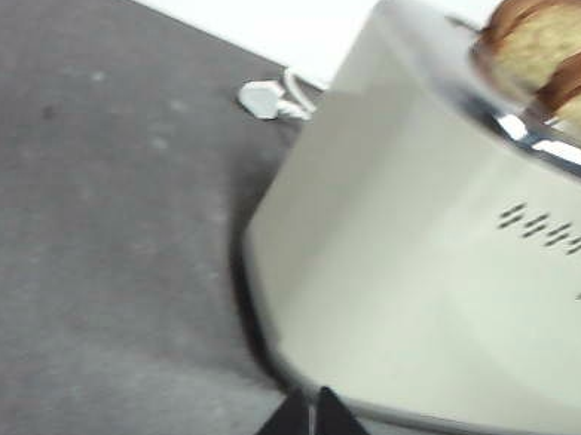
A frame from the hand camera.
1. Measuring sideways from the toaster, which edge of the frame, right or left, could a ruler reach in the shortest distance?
Right.
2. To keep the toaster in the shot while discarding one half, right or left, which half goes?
Left.
